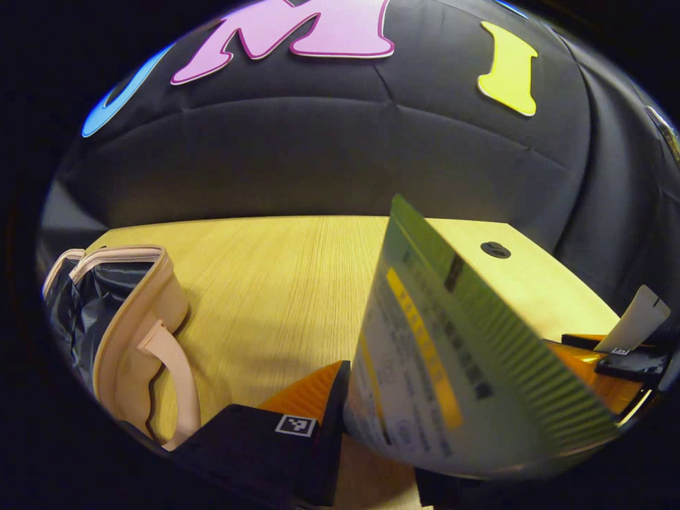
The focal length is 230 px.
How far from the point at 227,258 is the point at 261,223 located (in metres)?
0.12

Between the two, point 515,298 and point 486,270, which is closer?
point 515,298

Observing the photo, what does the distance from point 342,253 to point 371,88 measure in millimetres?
283

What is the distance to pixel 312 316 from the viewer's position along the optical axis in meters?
0.22

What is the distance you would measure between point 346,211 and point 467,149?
0.827 ft

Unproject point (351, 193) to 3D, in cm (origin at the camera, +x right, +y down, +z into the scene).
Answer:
(1.8, -12.0, 38.0)

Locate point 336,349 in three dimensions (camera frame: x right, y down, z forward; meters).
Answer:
(-0.005, 0.093, 0.183)

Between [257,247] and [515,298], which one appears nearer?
[515,298]

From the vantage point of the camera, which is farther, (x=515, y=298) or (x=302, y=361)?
(x=515, y=298)

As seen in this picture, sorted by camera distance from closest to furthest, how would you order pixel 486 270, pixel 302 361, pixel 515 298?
pixel 302 361
pixel 515 298
pixel 486 270

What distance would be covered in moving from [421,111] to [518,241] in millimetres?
326

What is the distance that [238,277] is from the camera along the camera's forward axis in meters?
0.27

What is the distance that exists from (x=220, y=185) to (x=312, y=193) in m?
0.17

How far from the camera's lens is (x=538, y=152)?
0.28 metres

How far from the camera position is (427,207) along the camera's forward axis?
1.269ft

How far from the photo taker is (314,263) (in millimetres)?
299

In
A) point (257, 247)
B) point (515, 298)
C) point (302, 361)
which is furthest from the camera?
point (257, 247)

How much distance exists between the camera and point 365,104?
0.26m

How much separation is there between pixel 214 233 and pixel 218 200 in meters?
0.07

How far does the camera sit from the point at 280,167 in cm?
33.9

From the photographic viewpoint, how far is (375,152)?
1.038ft

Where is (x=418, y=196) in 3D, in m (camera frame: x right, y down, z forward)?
(0.136, -0.118, 0.370)

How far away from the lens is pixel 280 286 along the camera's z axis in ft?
0.85
